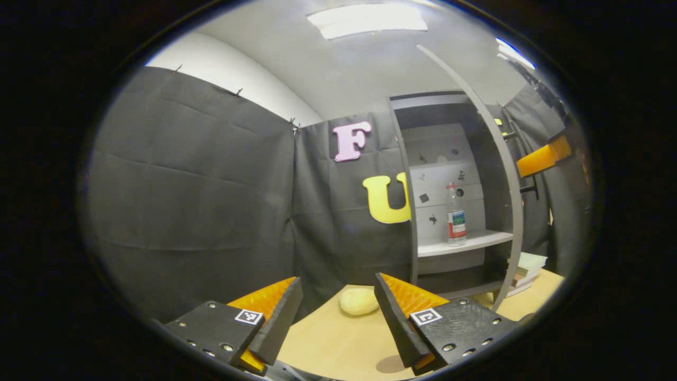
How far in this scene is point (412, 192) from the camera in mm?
490

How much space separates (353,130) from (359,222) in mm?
775

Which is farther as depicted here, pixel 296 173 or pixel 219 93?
pixel 296 173

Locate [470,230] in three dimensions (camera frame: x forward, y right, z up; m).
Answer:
(0.590, 0.631, -0.209)

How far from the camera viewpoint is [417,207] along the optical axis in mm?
733

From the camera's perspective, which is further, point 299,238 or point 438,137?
point 299,238

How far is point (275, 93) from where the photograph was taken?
1.595m

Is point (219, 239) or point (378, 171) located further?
point (378, 171)

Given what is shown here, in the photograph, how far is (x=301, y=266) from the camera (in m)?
1.039

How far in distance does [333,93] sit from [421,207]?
236.9 centimetres

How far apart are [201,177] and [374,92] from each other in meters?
2.552

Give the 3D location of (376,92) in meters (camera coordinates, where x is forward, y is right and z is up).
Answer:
(2.112, 0.589, 1.739)

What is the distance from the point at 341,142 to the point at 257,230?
90.0cm

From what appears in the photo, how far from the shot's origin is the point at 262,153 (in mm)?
1006

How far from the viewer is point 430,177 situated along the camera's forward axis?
73.6 cm

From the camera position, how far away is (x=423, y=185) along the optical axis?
0.743 metres

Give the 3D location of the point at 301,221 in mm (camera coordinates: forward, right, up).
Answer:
(1087, -248, -223)

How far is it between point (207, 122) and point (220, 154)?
9.28 inches

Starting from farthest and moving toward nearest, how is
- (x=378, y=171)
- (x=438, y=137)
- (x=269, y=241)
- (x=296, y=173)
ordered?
1. (x=296, y=173)
2. (x=378, y=171)
3. (x=269, y=241)
4. (x=438, y=137)

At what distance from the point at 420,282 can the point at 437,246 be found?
0.727 ft

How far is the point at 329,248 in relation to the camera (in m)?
1.013

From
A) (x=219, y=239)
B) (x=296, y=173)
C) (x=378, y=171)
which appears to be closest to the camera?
(x=219, y=239)

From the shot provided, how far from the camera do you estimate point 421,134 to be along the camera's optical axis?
0.797m
